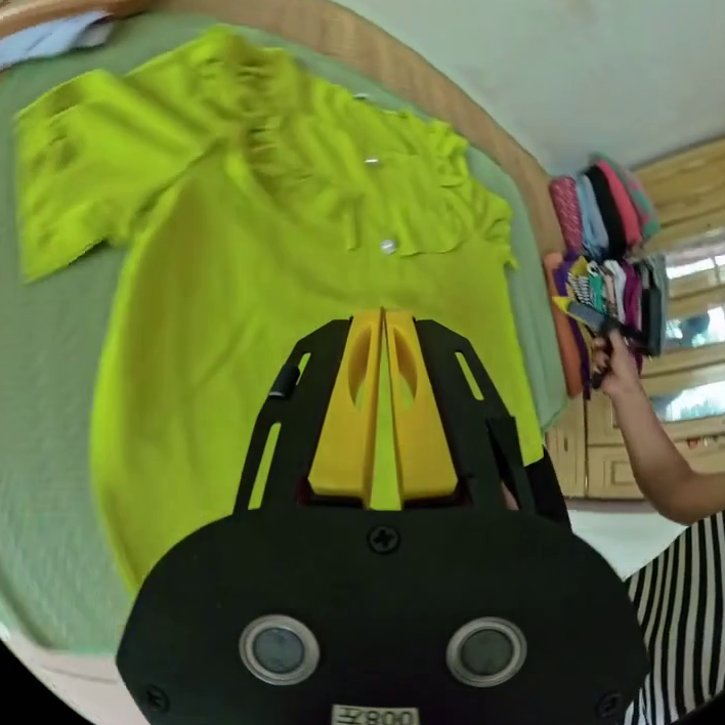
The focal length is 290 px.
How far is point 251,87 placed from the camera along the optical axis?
0.197 metres

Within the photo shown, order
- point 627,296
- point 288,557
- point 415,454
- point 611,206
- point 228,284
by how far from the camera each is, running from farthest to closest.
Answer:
1. point 611,206
2. point 627,296
3. point 228,284
4. point 415,454
5. point 288,557

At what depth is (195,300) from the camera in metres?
0.189

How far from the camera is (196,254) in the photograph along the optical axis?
188mm

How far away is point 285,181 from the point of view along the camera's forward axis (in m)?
0.237

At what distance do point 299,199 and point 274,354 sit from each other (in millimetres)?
151

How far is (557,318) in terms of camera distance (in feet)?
2.241

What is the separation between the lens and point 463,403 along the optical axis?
8.2 centimetres

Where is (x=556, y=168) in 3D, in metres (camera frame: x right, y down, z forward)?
(0.886, -0.863, 0.925)

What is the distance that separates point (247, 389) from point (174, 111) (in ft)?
0.858

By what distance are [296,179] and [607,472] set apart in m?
2.094

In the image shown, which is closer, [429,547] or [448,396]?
[429,547]

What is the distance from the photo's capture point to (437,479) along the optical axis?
0.066 meters

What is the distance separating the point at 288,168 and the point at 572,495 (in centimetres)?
221.7

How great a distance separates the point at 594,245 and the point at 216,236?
128.8cm

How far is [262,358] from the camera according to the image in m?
0.220

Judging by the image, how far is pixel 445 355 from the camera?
96 mm

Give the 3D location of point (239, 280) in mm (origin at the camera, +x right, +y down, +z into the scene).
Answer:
(-98, -62, 210)

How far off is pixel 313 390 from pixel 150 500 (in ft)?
0.565

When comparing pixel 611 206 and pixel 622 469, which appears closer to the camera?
pixel 611 206

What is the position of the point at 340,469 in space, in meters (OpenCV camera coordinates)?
(-0.006, 0.026, 0.069)

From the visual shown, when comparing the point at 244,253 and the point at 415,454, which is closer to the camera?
the point at 415,454

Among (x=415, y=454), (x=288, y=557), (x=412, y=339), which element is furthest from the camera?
(x=412, y=339)
